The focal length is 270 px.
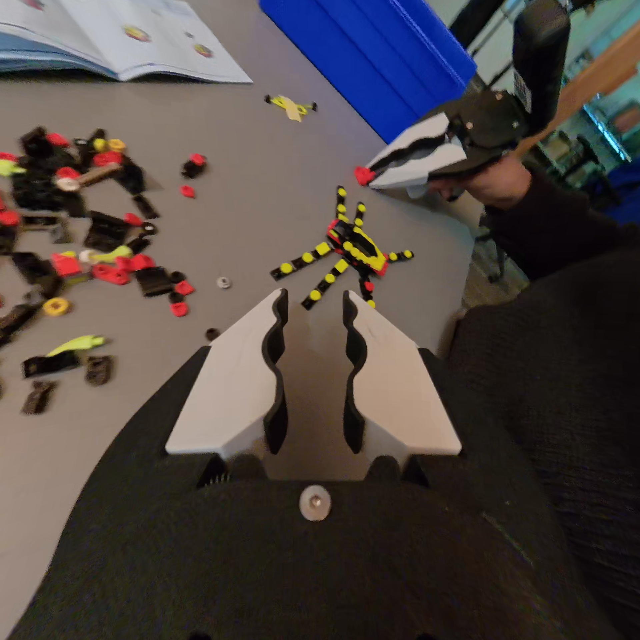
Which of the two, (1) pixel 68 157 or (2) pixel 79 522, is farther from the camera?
(1) pixel 68 157

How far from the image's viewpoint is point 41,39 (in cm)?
15.8

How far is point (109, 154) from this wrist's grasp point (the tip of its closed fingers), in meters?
0.160

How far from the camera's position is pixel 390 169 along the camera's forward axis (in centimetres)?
30.2

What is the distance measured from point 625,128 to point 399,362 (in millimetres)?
6725

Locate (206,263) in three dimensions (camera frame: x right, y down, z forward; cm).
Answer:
(-7.5, -3.7, 17.9)

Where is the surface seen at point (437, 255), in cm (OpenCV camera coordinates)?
(15.0, -8.2, 34.2)

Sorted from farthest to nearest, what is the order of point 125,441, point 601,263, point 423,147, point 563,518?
point 423,147, point 601,263, point 563,518, point 125,441

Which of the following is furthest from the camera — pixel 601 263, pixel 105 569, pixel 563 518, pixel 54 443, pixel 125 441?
pixel 601 263

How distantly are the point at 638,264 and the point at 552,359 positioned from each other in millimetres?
113

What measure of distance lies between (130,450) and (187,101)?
0.278 m

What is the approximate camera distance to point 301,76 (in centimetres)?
34.0

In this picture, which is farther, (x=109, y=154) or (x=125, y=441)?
(x=109, y=154)

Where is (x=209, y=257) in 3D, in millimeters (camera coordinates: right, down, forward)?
(-75, -42, 182)

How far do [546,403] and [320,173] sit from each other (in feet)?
0.916

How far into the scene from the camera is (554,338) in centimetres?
21.2

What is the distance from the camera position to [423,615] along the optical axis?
0.126 feet

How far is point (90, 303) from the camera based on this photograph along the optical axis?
13.8 cm

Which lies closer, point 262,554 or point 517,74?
point 262,554

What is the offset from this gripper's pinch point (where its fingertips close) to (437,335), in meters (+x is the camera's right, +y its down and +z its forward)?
(0.122, 0.030, 0.124)

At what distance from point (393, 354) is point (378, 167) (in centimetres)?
30.1

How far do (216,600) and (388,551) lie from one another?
0.027m

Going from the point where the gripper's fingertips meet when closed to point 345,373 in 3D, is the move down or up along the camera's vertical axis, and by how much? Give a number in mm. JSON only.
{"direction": "down", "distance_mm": 55}

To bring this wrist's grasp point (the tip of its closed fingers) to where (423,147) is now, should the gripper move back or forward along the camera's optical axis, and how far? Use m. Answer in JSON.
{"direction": "forward", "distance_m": 0.160}

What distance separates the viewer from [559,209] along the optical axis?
0.331 meters

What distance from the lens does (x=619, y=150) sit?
161.71 inches

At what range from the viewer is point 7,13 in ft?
0.494
